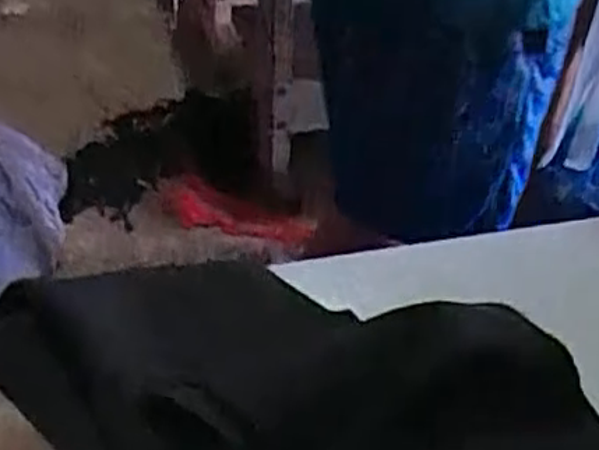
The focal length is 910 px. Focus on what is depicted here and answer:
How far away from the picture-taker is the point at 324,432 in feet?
1.357

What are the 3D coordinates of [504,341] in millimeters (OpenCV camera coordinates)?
(105, 59, 455)

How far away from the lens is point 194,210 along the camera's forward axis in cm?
177.9

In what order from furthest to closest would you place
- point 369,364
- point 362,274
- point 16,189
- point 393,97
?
point 16,189 → point 393,97 → point 362,274 → point 369,364

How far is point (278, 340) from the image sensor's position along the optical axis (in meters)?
0.457

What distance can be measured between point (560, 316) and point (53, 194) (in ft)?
3.995

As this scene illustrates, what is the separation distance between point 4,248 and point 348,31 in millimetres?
753

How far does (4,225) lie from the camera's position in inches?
59.64

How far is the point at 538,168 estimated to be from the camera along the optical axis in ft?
5.088

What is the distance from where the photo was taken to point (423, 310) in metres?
0.464

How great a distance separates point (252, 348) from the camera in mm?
452

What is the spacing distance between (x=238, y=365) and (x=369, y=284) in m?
0.168

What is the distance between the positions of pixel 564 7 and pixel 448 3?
12.3 centimetres

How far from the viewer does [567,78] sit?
1501 millimetres

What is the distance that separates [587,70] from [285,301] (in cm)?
118.1

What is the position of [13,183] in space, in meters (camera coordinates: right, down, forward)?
(-0.464, -0.063, 1.520)

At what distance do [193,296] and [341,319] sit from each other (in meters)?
0.084

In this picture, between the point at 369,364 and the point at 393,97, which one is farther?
the point at 393,97

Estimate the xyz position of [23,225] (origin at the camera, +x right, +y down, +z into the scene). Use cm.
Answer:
(-45.4, 0.5, 152.9)

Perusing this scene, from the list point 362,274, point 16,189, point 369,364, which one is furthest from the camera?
point 16,189

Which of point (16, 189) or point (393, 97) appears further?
point (16, 189)

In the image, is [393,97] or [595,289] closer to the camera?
[595,289]

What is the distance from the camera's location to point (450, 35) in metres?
0.983
